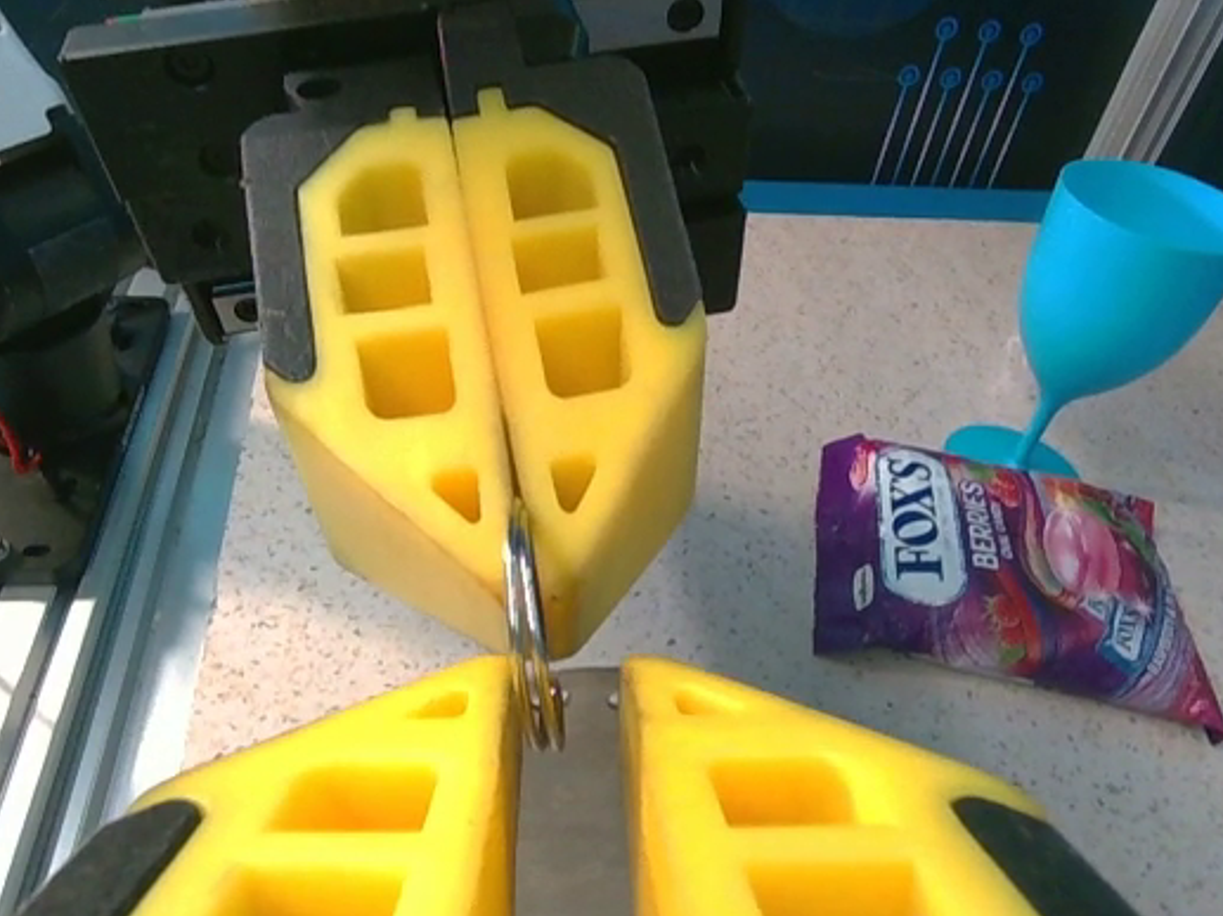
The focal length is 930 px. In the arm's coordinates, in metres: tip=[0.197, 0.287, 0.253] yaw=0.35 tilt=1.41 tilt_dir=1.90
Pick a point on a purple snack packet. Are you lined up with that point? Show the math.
Purple snack packet: pixel (982, 569)
Spot straight below the gripper: below the picture
Gap right in the picture ≈ 0.208 m
Gap up in the picture ≈ 0.218 m
Picture right, in the arm's axes = (cos(yaw), sin(yaw)) = (cos(0.35), sin(0.35)) = (0.939, 0.343)
Picture up, in the arm's axes = (-sin(yaw), cos(yaw)) = (-0.343, 0.939)
Move = gap right · picture right + gap up · picture up = 0.208 · (0.939, 0.343) + 0.218 · (-0.343, 0.939) = (0.121, 0.276) m
Goal = tip + move = (0.197, 0.287) + (0.121, 0.276) = (0.318, 0.563) m
Length of the move = √(0.121² + 0.276²) = 0.301 m
Lined up (within 0.02 m)? 0.301 ≥ 0.02, so no
